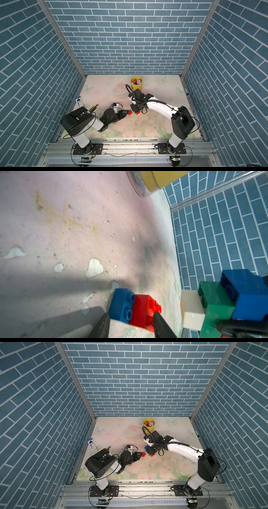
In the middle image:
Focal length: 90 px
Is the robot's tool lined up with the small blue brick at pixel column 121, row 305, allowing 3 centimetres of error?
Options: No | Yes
Yes
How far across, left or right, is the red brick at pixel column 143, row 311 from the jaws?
1.2 centimetres right
